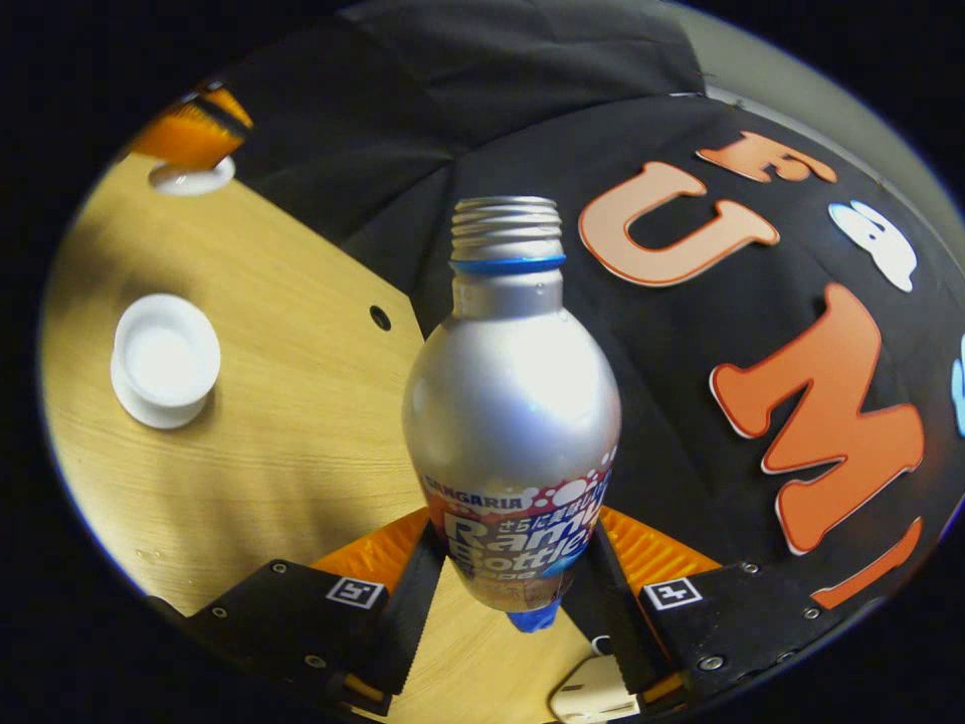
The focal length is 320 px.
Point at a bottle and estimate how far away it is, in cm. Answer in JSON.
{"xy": [511, 402], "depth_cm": 7.2}
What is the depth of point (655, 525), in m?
0.32
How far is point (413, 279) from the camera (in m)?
0.61
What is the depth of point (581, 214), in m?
0.47
